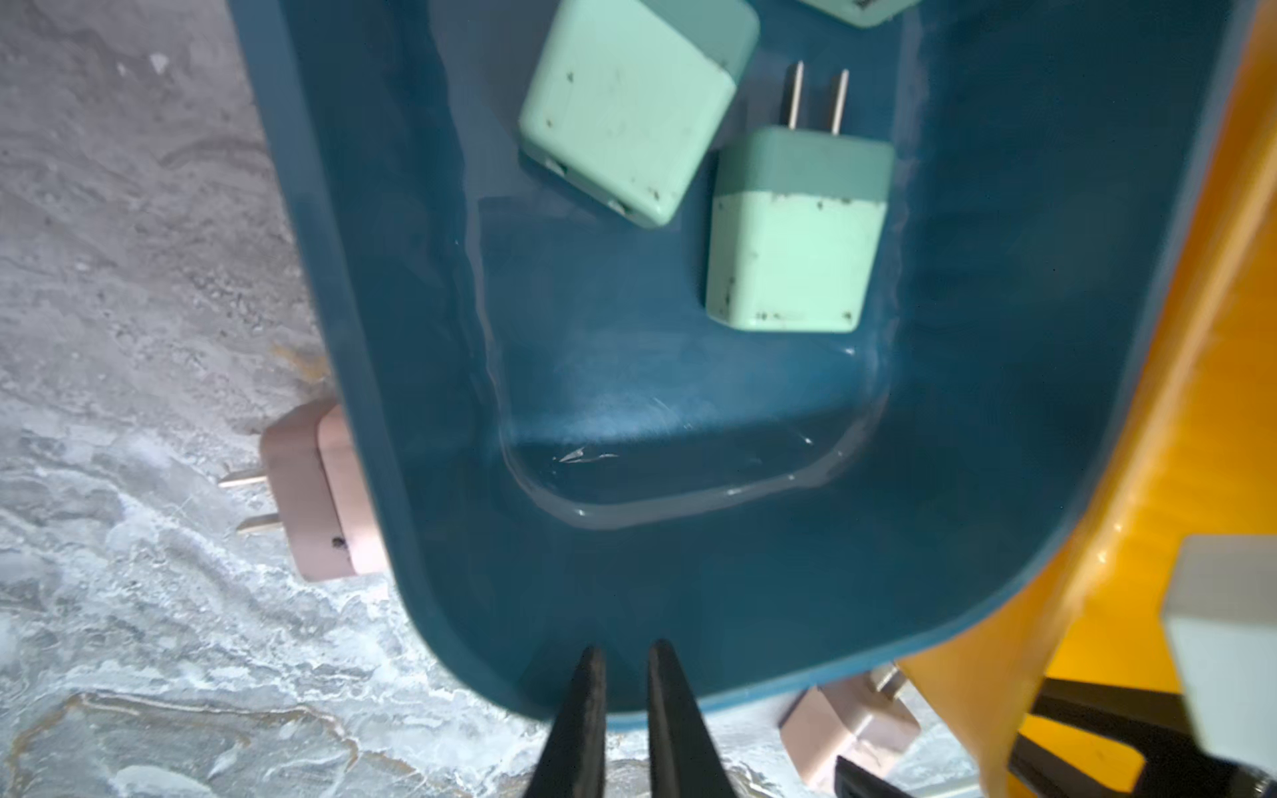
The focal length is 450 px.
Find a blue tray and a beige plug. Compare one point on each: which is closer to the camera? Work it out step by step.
Blue tray: at (791, 503), depth ≈ 15.8 cm
Beige plug: at (849, 719), depth ≈ 18.3 cm
Comparison: 15.8 < 18.3
Answer: blue tray
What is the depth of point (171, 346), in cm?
11.5
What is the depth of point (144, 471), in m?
0.122
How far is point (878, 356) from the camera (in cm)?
15.6
